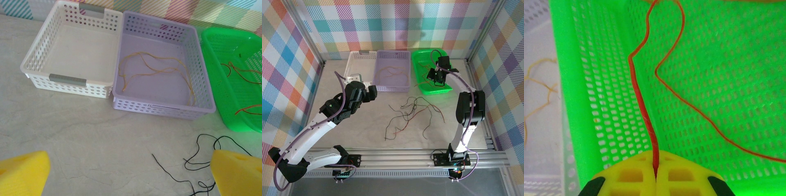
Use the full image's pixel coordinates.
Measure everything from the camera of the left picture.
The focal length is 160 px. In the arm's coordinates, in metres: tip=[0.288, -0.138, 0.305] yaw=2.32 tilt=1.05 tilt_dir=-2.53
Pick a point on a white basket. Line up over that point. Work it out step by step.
White basket: pixel (65, 82)
Where the gripper would land: (98, 190)
Error right in the image ≈ -0.096 m
Error up in the image ≈ 0.205 m
Image right, in the arm's axes = (cos(yaw), sin(yaw)) = (cos(2.32), sin(2.32)) = (-0.681, 0.732)
Image up, in the arm's axes = (-sin(yaw), cos(yaw)) = (-0.732, -0.681)
Move = error right × image right + error up × image up = -0.096 × (-0.681, 0.732) + 0.205 × (-0.732, -0.681) = (-0.085, -0.210) m
Target = tip + move = (0.288, -0.138) + (-0.085, -0.210) = (0.203, -0.348) m
Length of the move = √((-0.085)² + (-0.210)²) = 0.227 m
Lined up to begin with (within 0.02 m)? 0.227 ≥ 0.02, so no
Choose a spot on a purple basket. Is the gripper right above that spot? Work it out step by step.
Purple basket: pixel (164, 108)
Where the gripper would land: (98, 190)
Error right in the image ≈ 0.136 m
Error up in the image ≈ 0.171 m
Image right, in the arm's axes = (cos(yaw), sin(yaw)) = (cos(2.32), sin(2.32)) = (-0.681, 0.732)
Image up, in the arm's axes = (-sin(yaw), cos(yaw)) = (-0.732, -0.681)
Move = error right × image right + error up × image up = 0.136 × (-0.681, 0.732) + 0.171 × (-0.732, -0.681) = (-0.218, -0.017) m
Target = tip + move = (0.288, -0.138) + (-0.218, -0.017) = (0.070, -0.155) m
Length of the move = √((-0.218)² + (-0.017)²) = 0.219 m
Lined up (within 0.02 m)? 0.219 ≥ 0.02, so no
